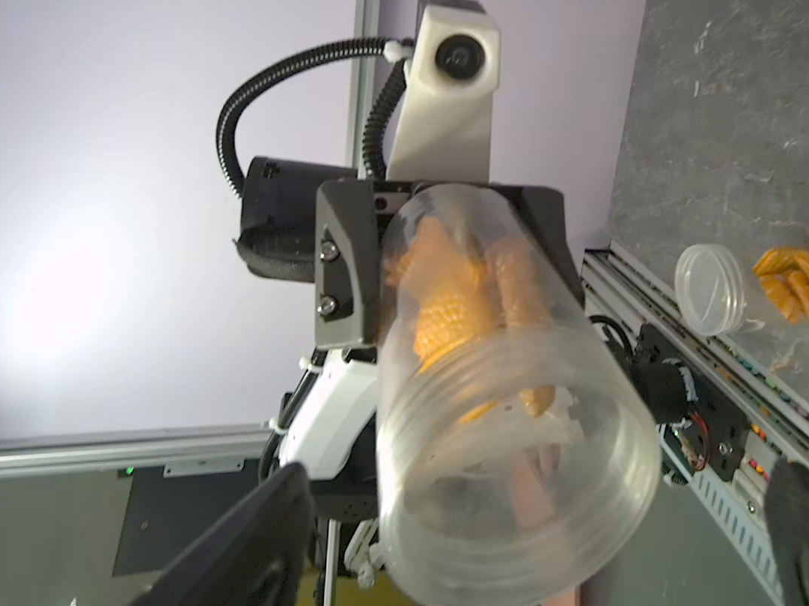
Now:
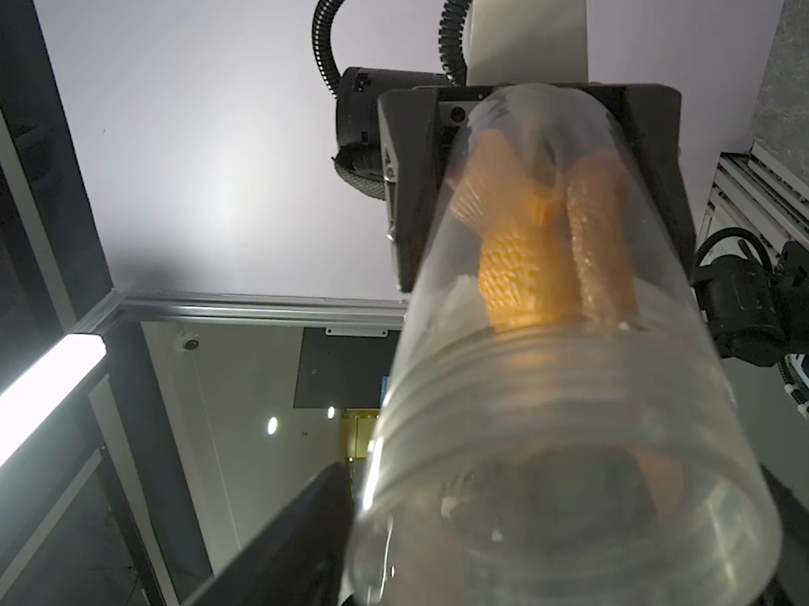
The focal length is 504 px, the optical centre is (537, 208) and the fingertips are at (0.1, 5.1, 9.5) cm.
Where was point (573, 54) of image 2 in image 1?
[477, 160]
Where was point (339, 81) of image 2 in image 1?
[242, 172]
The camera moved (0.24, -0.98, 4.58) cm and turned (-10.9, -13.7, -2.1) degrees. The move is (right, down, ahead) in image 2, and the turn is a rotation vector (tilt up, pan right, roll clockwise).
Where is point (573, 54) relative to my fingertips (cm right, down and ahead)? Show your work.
Match in image 1: (477, 160)
Lens distortion: small, but non-square pixels can throw off triangulation
Estimated depth ≈ 18.8 cm
Right of the camera ≈ 1.3 cm
Down from the camera ≈ -5.3 cm
Offset = (right, down, depth) − fingertips = (1.3, -5.3, 18.8) − (0.1, 5.1, 9.5) = (1.2, -10.4, 9.3) cm
If I closed now, would that point be between the fingertips? no
